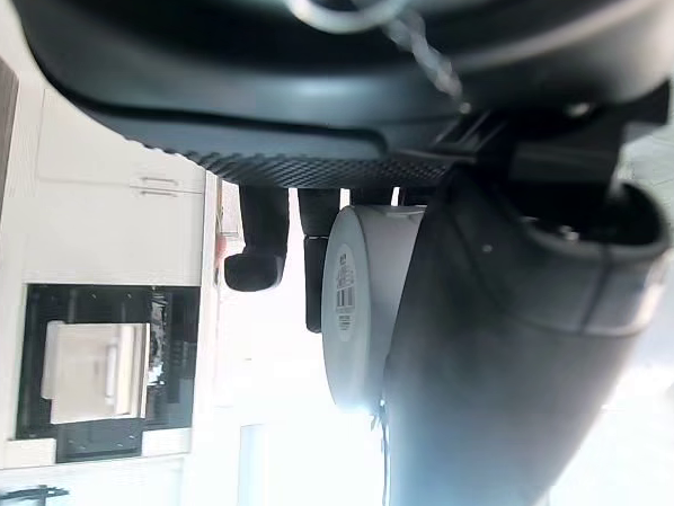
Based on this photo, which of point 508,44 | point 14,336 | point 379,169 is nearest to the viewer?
point 508,44

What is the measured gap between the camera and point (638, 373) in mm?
90

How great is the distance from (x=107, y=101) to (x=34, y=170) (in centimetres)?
170.8

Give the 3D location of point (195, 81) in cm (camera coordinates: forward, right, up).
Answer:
(4.7, -1.9, 2.3)

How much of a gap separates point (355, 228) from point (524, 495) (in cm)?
6.9

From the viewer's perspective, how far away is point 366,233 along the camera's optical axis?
0.092 m

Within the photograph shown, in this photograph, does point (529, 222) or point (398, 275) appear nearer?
point (529, 222)

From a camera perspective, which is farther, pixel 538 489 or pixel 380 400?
pixel 380 400

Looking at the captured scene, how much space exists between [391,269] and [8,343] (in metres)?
1.693

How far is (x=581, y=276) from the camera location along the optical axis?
1.58 inches

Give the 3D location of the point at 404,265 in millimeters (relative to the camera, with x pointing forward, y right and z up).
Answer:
(86, 17, -3)

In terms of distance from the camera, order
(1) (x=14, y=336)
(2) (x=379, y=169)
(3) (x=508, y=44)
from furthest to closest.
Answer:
(1) (x=14, y=336)
(2) (x=379, y=169)
(3) (x=508, y=44)

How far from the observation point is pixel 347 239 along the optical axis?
104mm

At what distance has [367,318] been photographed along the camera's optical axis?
8.4 cm

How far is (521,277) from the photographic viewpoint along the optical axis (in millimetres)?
43

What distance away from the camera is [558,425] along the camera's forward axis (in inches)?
1.89

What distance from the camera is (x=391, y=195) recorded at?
0.118 m

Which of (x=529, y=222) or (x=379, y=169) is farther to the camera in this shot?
(x=379, y=169)

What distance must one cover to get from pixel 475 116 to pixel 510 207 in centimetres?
1.4

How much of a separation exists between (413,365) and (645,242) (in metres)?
0.038

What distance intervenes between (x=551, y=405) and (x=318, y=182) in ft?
0.263

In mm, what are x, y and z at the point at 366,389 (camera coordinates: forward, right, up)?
(88, 8, -36)

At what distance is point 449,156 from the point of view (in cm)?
5.7
